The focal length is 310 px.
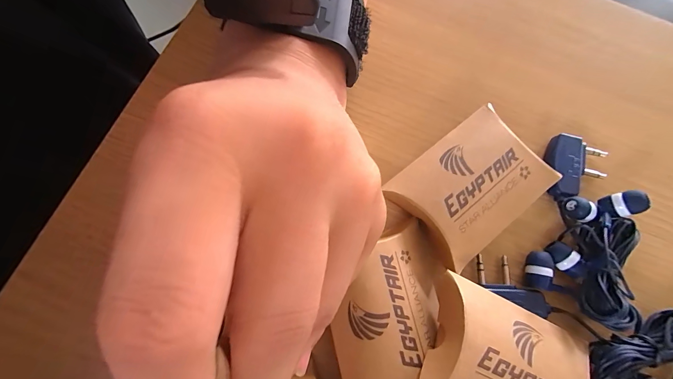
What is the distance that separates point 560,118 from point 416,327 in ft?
0.495

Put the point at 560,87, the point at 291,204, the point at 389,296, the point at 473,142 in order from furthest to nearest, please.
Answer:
the point at 560,87 > the point at 473,142 > the point at 389,296 > the point at 291,204

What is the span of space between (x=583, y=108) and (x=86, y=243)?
28.7 centimetres

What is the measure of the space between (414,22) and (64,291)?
24.3cm

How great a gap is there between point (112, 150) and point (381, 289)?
160 millimetres

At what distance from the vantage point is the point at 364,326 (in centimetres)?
13.3

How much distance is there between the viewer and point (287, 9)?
9.4 centimetres

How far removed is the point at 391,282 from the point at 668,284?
15.3 centimetres

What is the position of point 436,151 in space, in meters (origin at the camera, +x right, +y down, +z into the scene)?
(0.052, -0.020, 0.163)

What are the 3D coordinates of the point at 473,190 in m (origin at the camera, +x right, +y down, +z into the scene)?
(0.066, 0.000, 0.151)

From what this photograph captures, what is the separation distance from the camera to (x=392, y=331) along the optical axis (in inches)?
5.22

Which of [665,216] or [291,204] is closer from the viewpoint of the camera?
[291,204]

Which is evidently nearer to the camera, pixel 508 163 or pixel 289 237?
pixel 289 237

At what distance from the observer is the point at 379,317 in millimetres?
134

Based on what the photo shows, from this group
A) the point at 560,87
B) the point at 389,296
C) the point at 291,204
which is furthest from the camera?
the point at 560,87

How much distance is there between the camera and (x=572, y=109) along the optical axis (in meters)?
0.188

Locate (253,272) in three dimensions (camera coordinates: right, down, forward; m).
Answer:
(-0.018, 0.018, 0.068)

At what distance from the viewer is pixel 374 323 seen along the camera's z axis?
0.133 m

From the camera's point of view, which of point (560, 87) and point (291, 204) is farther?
point (560, 87)

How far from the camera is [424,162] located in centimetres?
16.1

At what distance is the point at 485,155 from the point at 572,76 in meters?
0.094

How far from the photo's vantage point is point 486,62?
0.624ft

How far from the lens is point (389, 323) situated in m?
0.133
